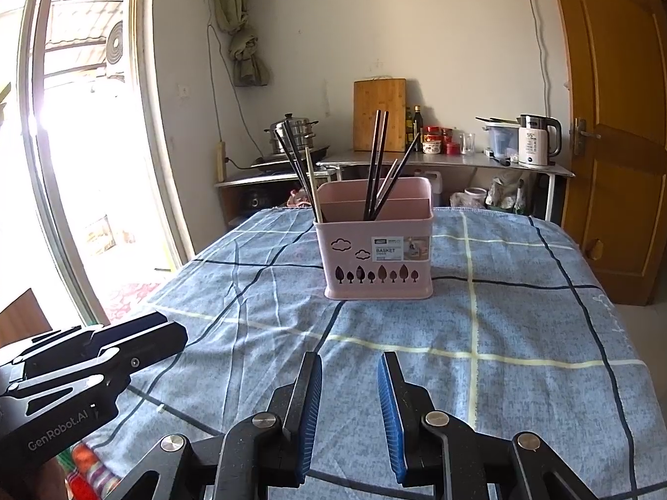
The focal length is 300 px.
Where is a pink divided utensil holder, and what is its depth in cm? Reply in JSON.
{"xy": [380, 258], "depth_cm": 37.6}
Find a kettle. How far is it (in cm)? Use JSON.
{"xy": [534, 126], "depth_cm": 97.5}
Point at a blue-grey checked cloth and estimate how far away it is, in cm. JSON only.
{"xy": [517, 342], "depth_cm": 29.1}
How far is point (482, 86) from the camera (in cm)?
128.0
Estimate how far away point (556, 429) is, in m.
0.195
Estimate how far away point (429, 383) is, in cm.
27.0
